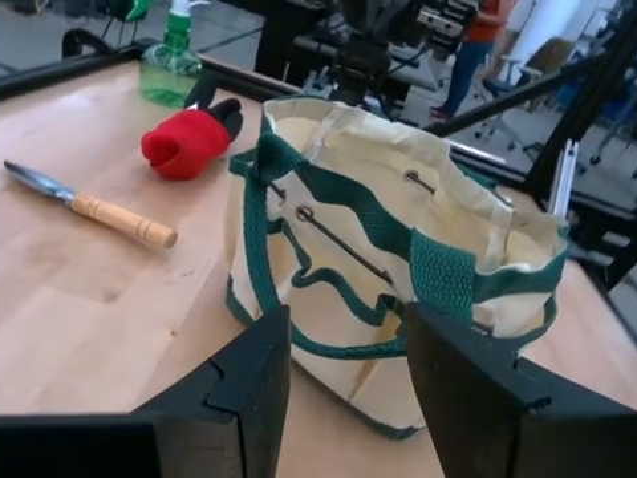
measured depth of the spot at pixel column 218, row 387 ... 6 centimetres.
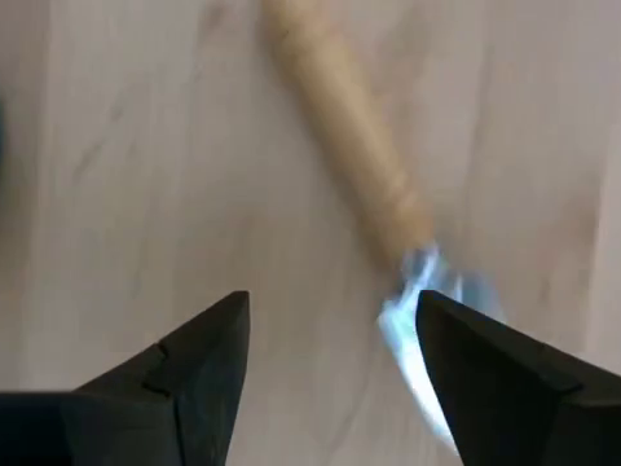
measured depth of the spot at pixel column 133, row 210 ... 13 centimetres.
